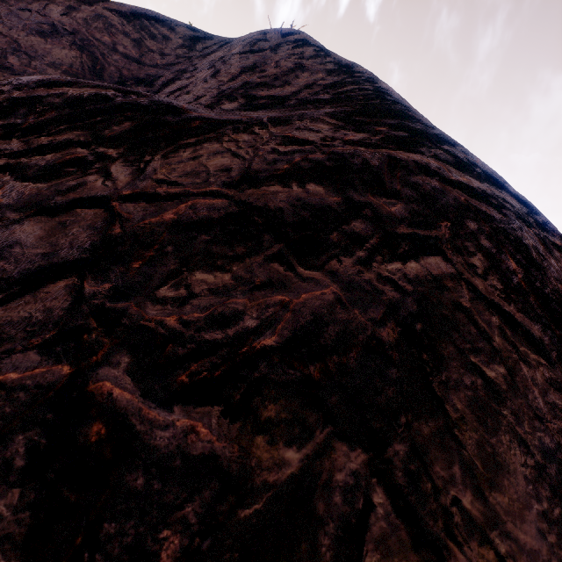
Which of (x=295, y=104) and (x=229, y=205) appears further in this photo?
(x=295, y=104)

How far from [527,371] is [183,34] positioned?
12.6 meters

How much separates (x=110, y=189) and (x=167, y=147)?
589 millimetres

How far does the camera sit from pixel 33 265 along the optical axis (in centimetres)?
107

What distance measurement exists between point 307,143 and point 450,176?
107cm

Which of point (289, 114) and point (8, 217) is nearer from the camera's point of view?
point (8, 217)

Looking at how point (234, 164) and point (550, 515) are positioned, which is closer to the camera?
point (550, 515)

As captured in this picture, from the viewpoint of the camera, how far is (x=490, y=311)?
1289mm

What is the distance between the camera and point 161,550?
21.7 inches

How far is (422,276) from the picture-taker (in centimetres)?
130

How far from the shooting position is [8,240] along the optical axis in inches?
45.9

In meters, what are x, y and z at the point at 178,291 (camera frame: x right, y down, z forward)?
(-0.38, 0.04, 1.04)

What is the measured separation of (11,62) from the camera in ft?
22.4

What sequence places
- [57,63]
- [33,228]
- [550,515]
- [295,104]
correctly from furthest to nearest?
[57,63] → [295,104] → [33,228] → [550,515]

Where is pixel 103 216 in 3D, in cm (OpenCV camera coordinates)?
(-84, -30, 132)

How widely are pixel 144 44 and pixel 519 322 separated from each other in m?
11.8

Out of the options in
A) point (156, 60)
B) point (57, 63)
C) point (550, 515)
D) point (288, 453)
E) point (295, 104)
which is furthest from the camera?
point (156, 60)

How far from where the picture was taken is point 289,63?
6430mm

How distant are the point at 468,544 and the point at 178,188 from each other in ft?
5.71

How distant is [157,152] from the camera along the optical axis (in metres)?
1.83

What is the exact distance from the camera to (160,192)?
58.4 inches

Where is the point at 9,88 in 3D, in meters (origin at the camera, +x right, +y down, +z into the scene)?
(-2.25, -1.59, 2.32)

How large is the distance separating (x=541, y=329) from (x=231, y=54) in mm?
8820
